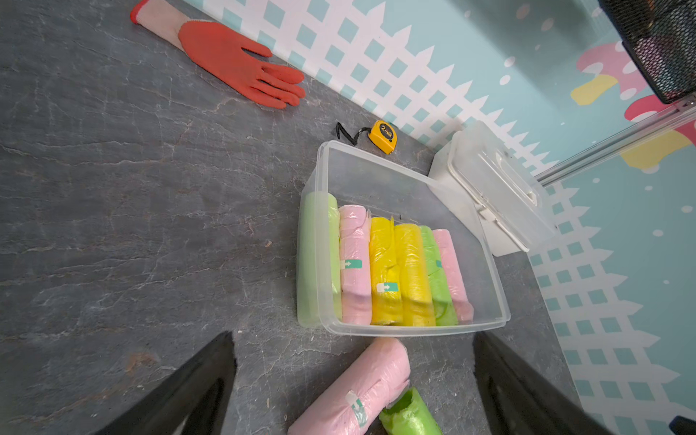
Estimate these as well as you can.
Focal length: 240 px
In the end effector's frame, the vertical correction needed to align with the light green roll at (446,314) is 180 mm down.
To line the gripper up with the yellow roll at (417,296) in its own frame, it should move 85 mm right and 146 mm down.
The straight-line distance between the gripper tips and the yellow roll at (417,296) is 241 mm.
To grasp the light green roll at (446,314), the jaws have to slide right.
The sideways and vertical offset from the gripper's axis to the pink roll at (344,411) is 6 mm left and 159 mm down.
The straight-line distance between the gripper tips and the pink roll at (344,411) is 168 mm.
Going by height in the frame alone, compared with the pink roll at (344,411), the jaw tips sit higher.
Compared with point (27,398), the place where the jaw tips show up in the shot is higher.
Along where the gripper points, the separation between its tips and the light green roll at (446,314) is 174 mm.
